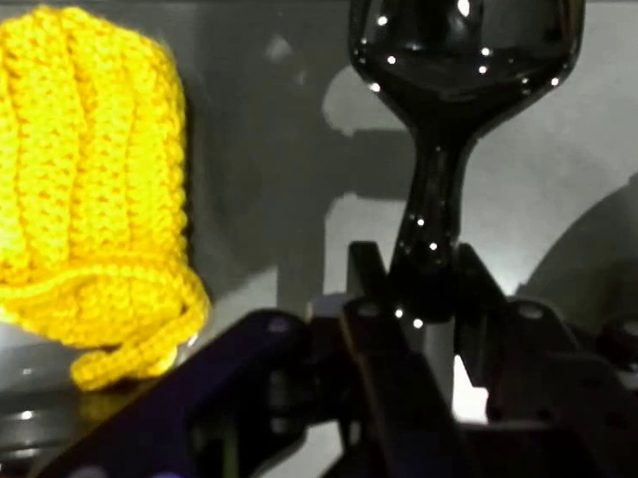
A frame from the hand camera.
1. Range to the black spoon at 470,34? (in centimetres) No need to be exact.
15 cm or so.
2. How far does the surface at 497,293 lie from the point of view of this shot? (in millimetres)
Close to 141 mm.
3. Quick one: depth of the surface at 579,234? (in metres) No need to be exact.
Around 0.28 m.
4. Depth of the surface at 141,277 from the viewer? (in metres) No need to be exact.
Close to 0.25 m.
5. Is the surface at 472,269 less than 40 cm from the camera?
yes
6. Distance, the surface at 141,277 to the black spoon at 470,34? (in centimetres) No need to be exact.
It comes to 16 cm.
